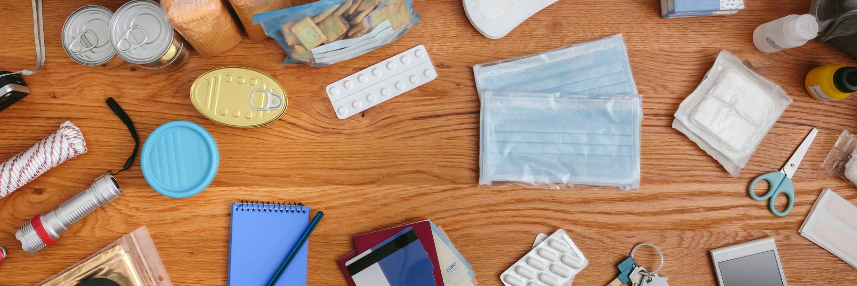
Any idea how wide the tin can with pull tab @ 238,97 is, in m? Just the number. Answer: 0.061
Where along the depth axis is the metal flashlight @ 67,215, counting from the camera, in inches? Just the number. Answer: 21.1
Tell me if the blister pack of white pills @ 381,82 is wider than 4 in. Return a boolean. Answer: false
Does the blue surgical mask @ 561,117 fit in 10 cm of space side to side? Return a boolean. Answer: false
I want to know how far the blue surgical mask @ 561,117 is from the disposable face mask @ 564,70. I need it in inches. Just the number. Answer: 2.2
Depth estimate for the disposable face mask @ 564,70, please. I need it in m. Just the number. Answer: 0.599
